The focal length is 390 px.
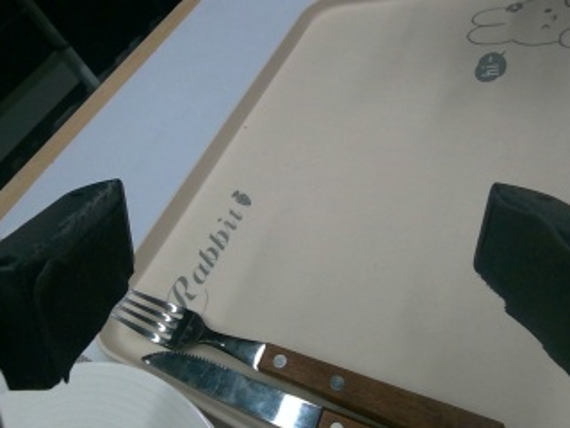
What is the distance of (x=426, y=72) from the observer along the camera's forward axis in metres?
0.286

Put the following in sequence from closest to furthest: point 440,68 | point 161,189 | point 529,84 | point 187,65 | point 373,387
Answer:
point 373,387 → point 529,84 → point 440,68 → point 161,189 → point 187,65

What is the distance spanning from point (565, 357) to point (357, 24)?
1.164 feet

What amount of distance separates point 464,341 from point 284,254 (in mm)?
103

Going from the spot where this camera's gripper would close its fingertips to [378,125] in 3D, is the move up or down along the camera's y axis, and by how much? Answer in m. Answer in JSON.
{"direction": "up", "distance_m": 0.063}

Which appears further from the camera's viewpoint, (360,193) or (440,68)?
(440,68)

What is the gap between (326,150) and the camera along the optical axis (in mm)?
270

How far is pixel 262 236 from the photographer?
0.241m

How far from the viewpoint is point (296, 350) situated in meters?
0.189

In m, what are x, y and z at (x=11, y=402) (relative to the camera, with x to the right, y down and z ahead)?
(-0.137, 0.095, 0.189)

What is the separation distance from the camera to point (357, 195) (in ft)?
0.775

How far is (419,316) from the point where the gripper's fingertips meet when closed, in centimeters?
9.8

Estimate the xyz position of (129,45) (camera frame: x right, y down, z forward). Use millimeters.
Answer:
(-747, -807, 1827)

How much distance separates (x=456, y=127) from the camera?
0.243 metres

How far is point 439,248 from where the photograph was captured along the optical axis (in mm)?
197

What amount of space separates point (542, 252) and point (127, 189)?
0.313 meters

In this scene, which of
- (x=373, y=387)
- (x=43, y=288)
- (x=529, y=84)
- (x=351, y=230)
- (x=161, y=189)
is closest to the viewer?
(x=43, y=288)

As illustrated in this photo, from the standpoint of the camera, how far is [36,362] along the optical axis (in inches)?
2.51

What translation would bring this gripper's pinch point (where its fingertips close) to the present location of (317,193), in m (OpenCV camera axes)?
(0.014, -0.015, 0.137)

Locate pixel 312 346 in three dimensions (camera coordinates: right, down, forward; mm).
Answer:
(13, 64, 187)

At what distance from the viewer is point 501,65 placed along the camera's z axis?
10.35 inches

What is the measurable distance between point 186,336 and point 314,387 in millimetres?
84

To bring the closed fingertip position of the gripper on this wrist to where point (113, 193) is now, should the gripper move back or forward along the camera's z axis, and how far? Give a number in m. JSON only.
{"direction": "back", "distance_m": 0.024}

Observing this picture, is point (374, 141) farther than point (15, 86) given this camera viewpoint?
No

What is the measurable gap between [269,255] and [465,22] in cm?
24.4

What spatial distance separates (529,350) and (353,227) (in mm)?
101
